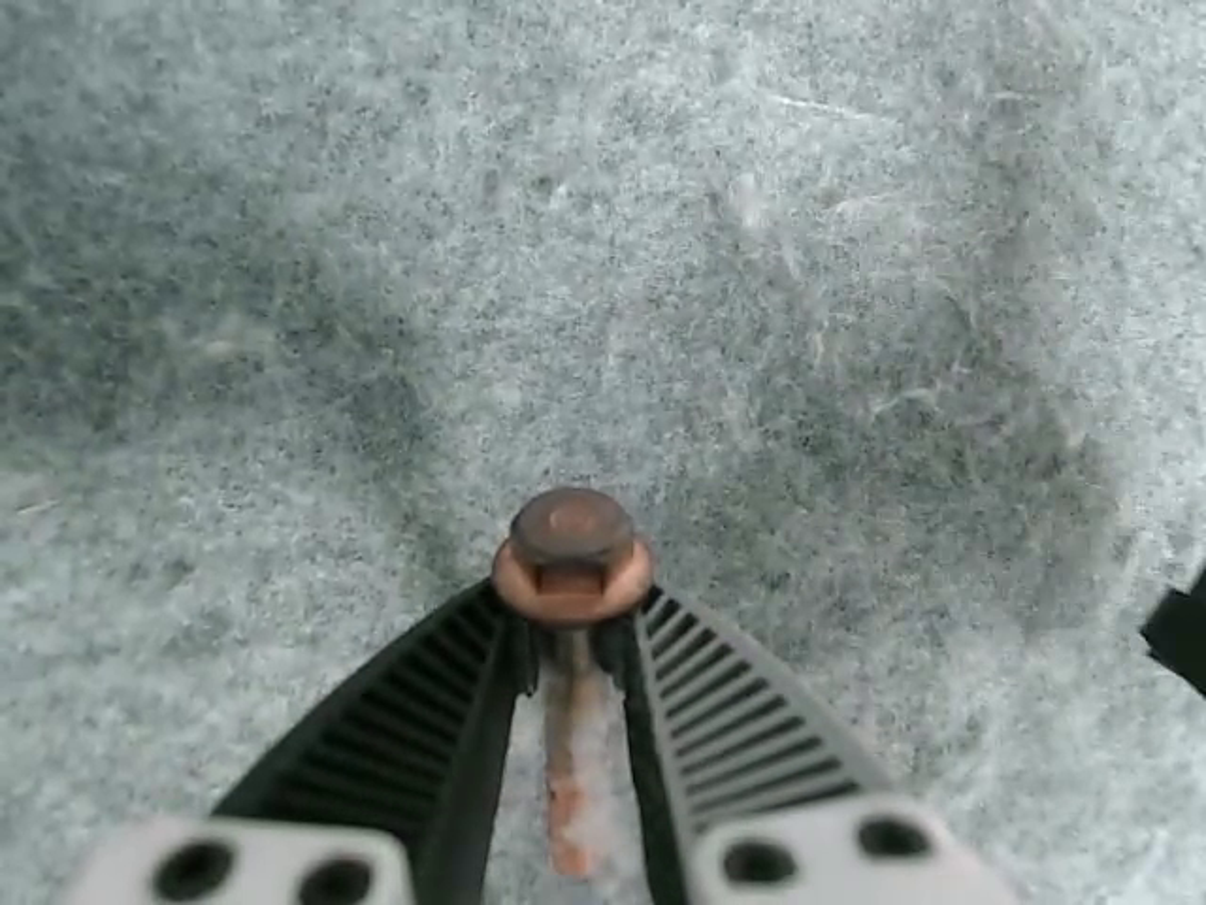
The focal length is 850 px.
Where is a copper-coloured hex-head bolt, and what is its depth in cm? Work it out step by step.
Location: (571, 566)
Opposite edges: (499, 595), (632, 528)
Span in pixels = sqrt((632 - 499)**2 + (595 - 528)**2) = 149 px
Physical span ~ 2.0 cm
Distance from the camera = focal length * physical span / span in pixels = 850 * 2.0 / 149 = 11.4 cm
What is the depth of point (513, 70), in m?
0.178
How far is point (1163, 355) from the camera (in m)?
0.228
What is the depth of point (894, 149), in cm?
20.5
